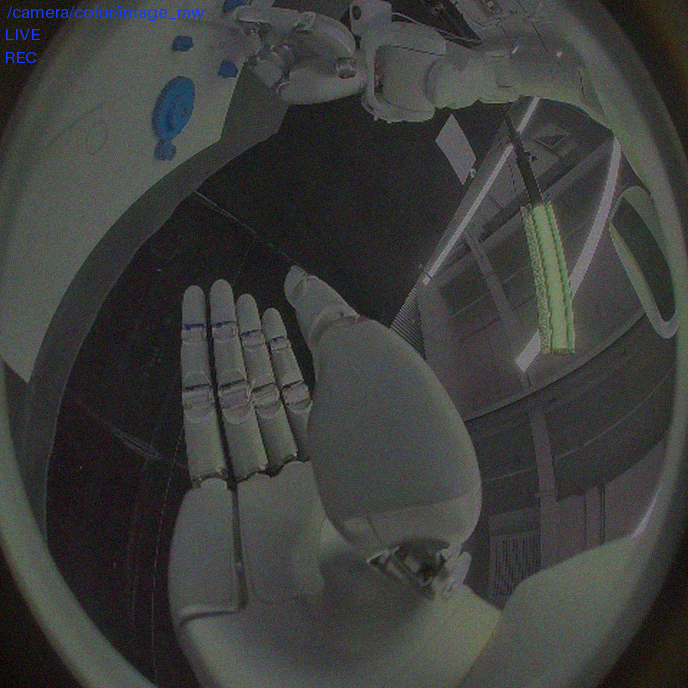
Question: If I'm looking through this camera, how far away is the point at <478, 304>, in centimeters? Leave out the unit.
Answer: 233

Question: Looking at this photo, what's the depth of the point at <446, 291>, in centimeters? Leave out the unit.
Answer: 257

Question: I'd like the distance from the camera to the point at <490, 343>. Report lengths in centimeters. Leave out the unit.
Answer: 213

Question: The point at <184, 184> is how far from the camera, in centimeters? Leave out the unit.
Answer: 22

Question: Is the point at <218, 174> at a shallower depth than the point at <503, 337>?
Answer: Yep

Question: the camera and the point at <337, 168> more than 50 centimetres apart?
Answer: Yep

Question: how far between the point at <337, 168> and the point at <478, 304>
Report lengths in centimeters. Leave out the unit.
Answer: 255

